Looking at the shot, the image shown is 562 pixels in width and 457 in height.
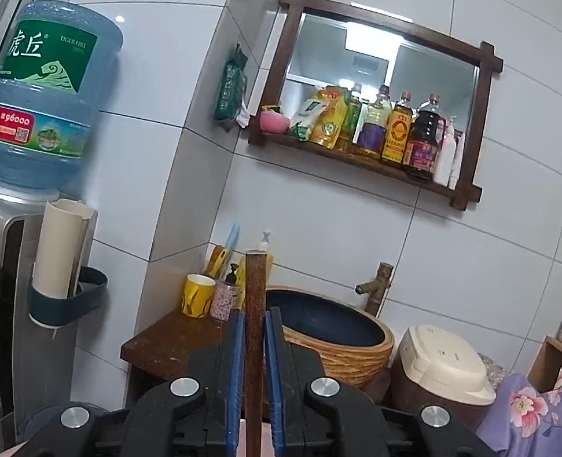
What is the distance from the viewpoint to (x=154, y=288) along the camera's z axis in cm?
79.6

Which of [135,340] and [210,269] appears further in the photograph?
[210,269]

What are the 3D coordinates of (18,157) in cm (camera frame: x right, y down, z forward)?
(-48.5, -13.4, 51.9)

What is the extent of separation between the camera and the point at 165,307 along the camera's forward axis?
0.893 meters

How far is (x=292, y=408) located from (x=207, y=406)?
2.0 cm

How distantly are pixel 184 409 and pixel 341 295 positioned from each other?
1.050 metres

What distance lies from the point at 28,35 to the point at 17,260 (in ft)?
1.394

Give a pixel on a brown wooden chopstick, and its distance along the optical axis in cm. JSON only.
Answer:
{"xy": [254, 303], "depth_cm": 11.6}

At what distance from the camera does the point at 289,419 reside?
0.071 meters

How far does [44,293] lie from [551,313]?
1.507 meters

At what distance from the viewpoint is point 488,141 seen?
3.263ft

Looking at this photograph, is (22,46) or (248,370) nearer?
(248,370)

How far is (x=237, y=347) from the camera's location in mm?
101

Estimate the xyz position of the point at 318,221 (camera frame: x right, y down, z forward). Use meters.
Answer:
(0.115, -0.021, 1.081)

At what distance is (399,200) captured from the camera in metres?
1.047

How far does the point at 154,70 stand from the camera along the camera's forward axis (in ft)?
2.298

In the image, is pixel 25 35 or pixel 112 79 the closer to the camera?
pixel 25 35

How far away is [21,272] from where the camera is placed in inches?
20.38
